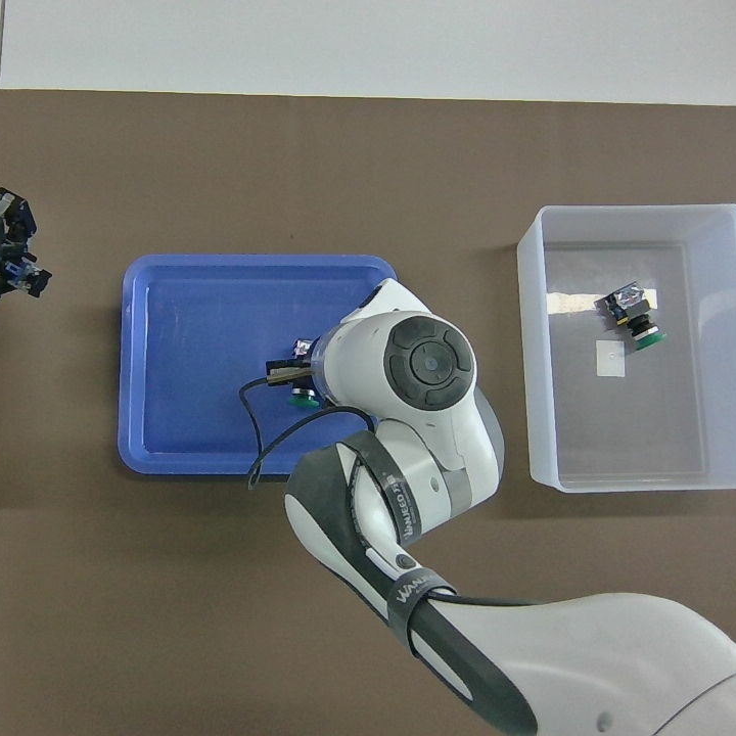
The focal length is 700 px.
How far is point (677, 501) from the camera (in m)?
0.858
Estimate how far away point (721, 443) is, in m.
0.857
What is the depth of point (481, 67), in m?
0.941
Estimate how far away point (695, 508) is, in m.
0.858
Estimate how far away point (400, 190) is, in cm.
91.9
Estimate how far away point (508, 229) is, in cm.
90.6
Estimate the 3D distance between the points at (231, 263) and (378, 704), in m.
0.559
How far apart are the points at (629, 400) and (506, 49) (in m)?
0.494
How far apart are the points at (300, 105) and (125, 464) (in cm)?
51.9
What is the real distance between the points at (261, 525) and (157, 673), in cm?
20.8
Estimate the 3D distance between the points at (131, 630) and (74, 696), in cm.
9.8
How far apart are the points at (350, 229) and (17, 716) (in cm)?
71.3
